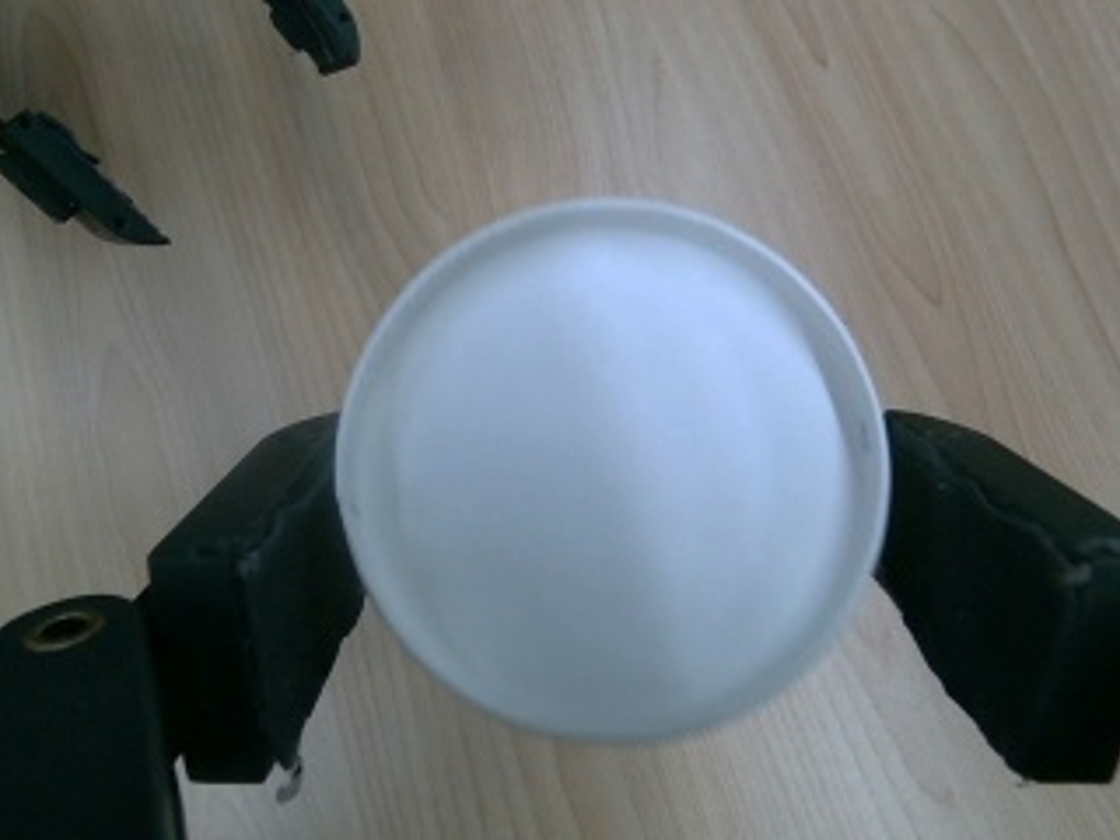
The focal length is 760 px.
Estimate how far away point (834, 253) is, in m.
0.269
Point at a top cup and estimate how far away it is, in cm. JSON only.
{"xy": [610, 460], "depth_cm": 7.9}
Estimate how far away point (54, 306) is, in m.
0.281
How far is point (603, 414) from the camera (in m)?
0.080
